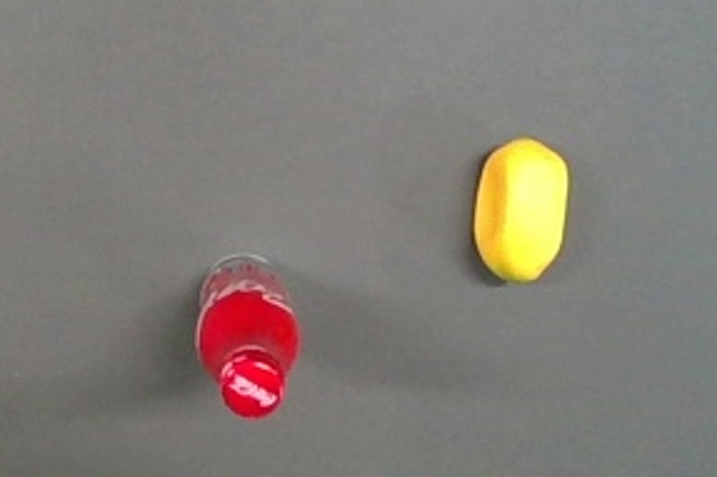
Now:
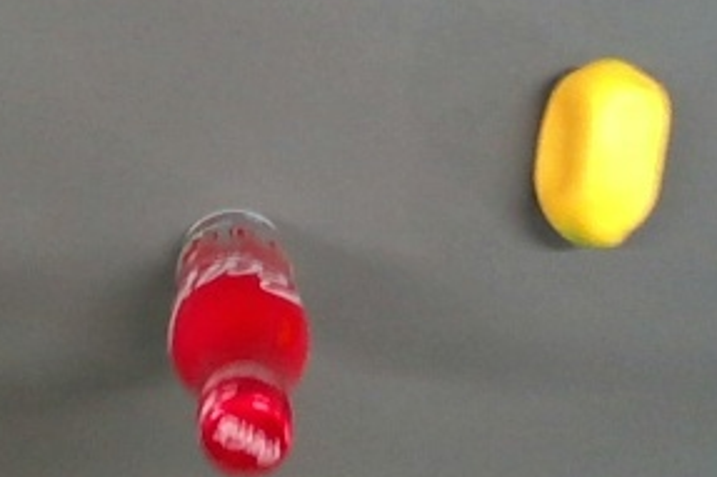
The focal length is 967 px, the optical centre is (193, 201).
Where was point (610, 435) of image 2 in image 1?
[543, 436]
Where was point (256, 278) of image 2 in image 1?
[259, 293]
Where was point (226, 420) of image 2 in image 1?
[238, 377]
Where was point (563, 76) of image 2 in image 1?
[492, 151]
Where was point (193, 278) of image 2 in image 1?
[214, 296]
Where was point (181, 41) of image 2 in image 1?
[203, 125]
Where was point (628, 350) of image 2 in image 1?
[554, 367]
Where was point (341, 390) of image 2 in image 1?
[328, 398]
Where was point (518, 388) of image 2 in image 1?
[468, 397]
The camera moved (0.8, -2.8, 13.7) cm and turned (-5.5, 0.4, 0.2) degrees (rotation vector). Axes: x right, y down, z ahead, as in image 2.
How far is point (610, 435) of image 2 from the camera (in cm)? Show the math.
Match in image 1: (543, 436)
Lens distortion: small
Corrected for the turn = (543, 436) rotated by (5.5, -0.4, -0.2) degrees = (530, 338)
Parallax in y = 338 − 435 = -97 px
Pixels from centre = 338 − 201 = 137 px
Depth = (focal length × move down − pixels from centre × move ahead) / parallax = (967 × (-2.8) − 137 × 13.7) / (-97) = (-2707.6 − 1876.9) / (-97) = -4584.5 / (-97) = 47.3 cm
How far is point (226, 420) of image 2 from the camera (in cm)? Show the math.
Match in image 1: (238, 377)
Lens distortion: small
Corrected for the turn = (238, 377) rotated by (5.5, -0.4, -0.2) degrees = (231, 282)
Parallax in y = 282 − 420 = -138 px
Pixels from centre = 282 − 201 = 81 px
Depth = (focal length × move down − pixels from centre × move ahead) / parallax = (967 × (-2.8) − 81 × 13.7) / (-138) = (-2707.6 − 1109.7) / (-138) = -3817.3 / (-138) = 27.7 cm
